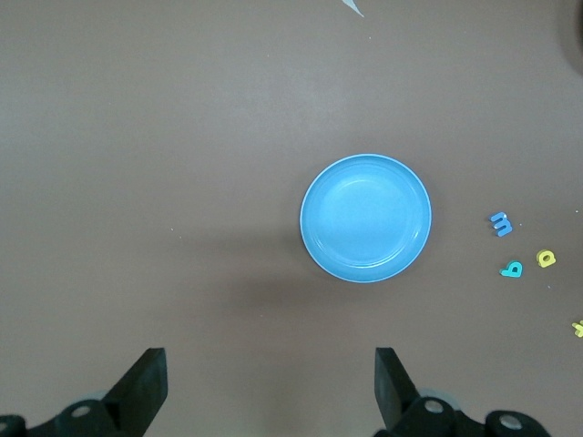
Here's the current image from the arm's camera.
Robot, how far forward along the tool axis is the blue plate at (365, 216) from your fingertips, in cm?
Answer:
38.6
Is it a move to the right to line the TCP up with the blue plate? (yes/no)
Answer:
Yes.
